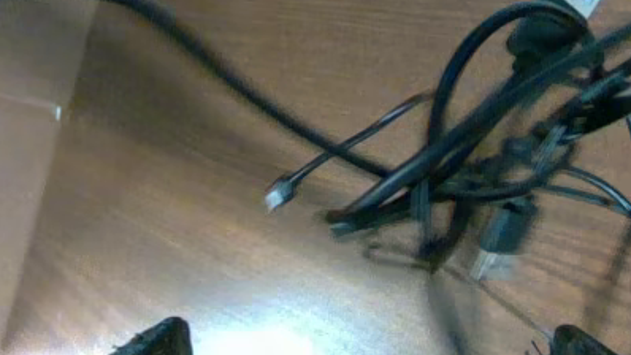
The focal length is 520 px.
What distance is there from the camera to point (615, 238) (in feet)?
1.037

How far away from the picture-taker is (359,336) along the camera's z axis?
1.429 ft

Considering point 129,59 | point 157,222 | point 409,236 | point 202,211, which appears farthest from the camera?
point 129,59

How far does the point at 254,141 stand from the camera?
1.827 ft

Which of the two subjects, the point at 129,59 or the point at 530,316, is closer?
the point at 530,316

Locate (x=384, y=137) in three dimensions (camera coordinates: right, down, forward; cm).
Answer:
(6.2, -3.6, 44.8)

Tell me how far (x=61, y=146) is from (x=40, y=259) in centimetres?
17.3

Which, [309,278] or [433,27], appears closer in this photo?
[433,27]

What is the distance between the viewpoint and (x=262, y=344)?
19.88 inches

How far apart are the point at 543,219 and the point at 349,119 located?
19.9 centimetres

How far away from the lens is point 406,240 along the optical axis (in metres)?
0.418

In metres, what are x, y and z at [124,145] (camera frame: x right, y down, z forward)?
(-0.254, -0.045, 0.724)

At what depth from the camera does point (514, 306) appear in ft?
1.159

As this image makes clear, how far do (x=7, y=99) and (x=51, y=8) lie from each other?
0.485 feet

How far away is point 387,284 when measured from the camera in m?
0.424

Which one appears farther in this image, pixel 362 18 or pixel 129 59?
pixel 129 59

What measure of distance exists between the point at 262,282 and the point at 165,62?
33.8 cm

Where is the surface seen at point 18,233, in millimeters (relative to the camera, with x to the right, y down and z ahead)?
(-453, 86, 849)

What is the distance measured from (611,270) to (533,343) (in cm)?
7.3

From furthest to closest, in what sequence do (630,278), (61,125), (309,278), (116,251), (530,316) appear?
(61,125) > (116,251) > (309,278) > (530,316) > (630,278)

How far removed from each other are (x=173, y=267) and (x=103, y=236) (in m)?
0.161

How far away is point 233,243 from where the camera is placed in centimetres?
55.3

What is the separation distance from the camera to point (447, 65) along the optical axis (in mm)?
399
